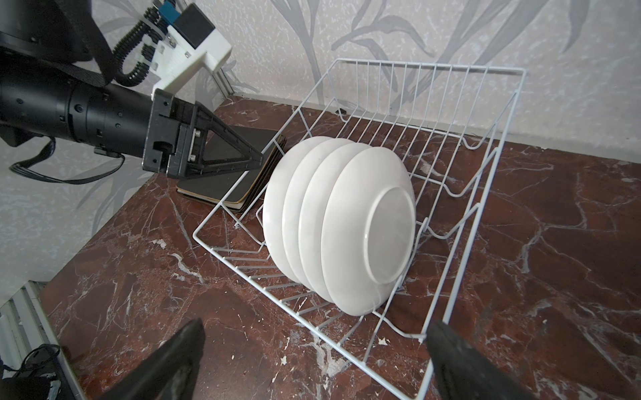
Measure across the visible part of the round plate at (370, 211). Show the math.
True size ≈ 19.0 cm
Opposite edges: (357, 315), (379, 147)
Size in the image = √((379 − 357)² + (315 − 147)²) = 169 px
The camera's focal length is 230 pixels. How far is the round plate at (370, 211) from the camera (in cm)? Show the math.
Distance from the camera = focal length × true size / size in the image = 230 × 19.0 / 169 = 25.9 cm
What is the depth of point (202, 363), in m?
0.349
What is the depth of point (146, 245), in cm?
51.5
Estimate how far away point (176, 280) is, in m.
0.446
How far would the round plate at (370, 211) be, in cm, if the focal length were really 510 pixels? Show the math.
Distance from the camera = focal length × true size / size in the image = 510 × 19.0 / 169 = 57.3 cm
